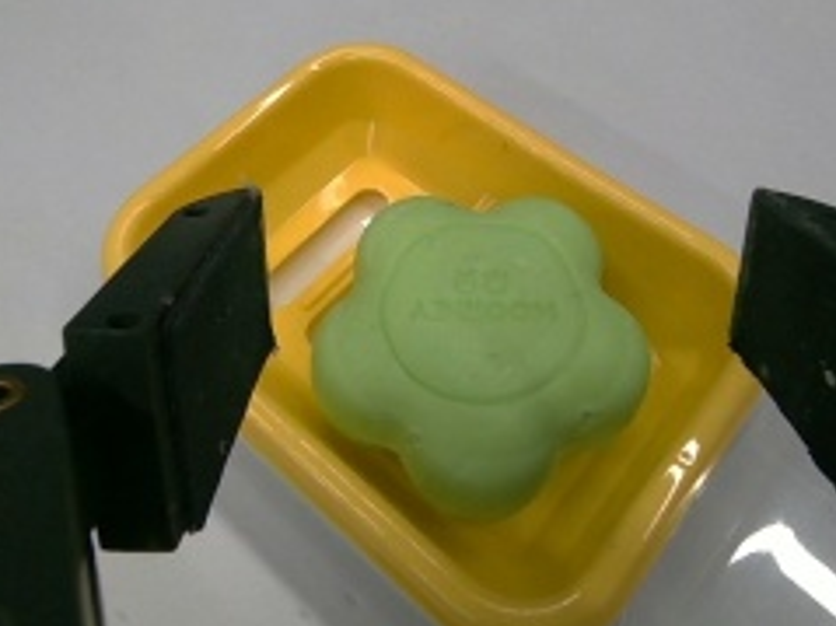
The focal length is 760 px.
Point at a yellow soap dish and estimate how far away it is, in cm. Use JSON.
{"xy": [369, 134], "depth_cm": 20.4}
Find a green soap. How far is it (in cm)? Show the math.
Pixel: (480, 351)
Opposite edges: (354, 438), (596, 242)
Size in pixels = √((596 - 354)² + (438 - 242)²) = 311 px
Physical size ≈ 6.0 cm
Distance from the camera = focal length · physical size / size in pixels = 760 · 6.0 / 311 = 14.7 cm
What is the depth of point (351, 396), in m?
0.14
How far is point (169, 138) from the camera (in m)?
0.23
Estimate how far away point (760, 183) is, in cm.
21.1
